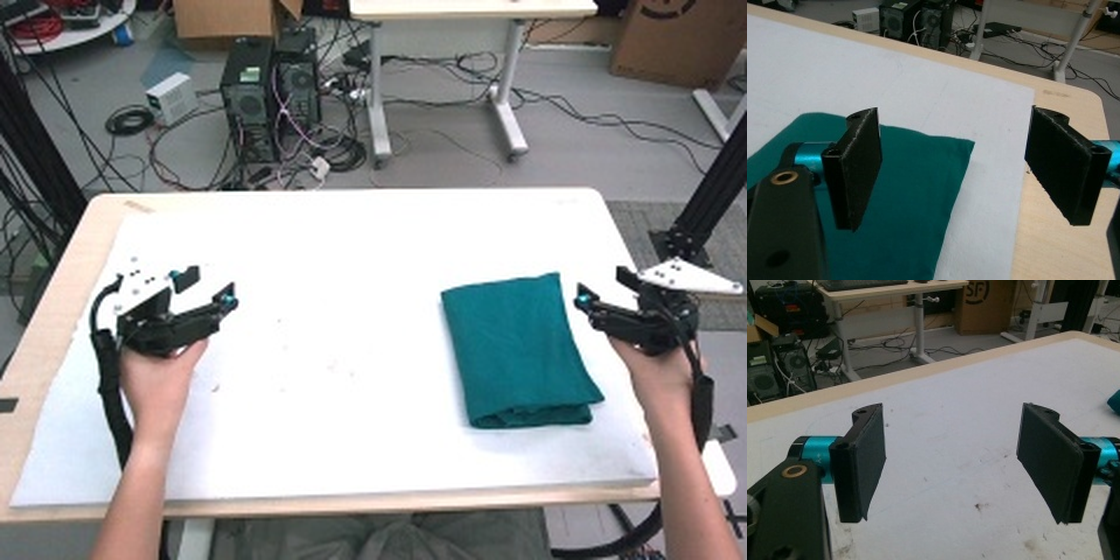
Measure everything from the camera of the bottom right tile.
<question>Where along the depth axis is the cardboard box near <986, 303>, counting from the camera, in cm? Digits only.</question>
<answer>239.9</answer>
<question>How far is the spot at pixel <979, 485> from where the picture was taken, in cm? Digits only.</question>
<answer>25.1</answer>
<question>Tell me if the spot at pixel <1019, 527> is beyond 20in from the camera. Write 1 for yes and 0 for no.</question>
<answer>0</answer>
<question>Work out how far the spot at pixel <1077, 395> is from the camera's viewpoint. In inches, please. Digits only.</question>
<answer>15.4</answer>
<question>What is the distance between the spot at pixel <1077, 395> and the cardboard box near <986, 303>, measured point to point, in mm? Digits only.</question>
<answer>2297</answer>
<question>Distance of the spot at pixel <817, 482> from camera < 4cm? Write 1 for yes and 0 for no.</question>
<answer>0</answer>
